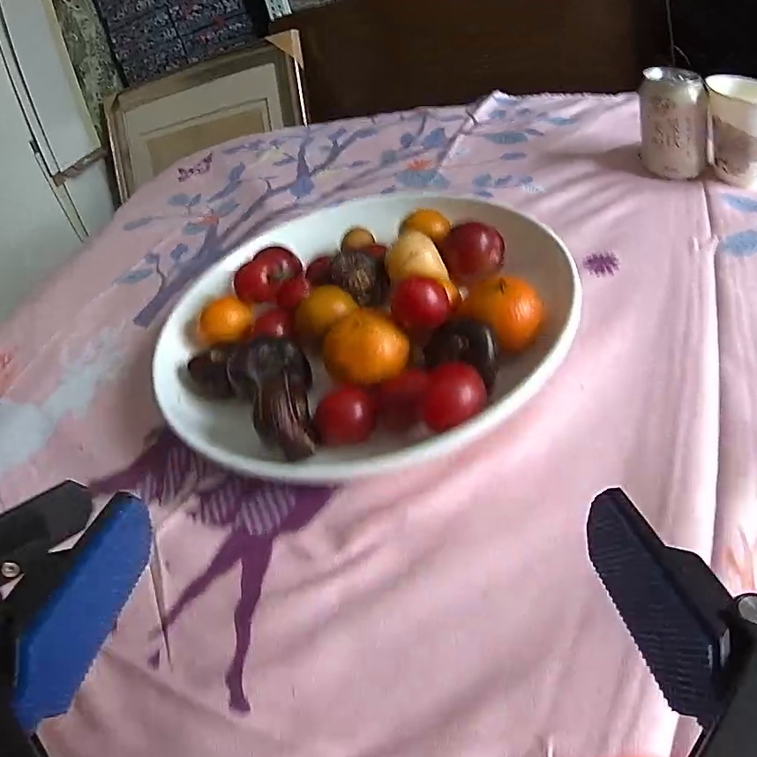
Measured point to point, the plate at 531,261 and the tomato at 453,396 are 0.138 meters apart.
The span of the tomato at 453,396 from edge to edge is 0.029 meters.
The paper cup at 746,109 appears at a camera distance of 0.330 meters.
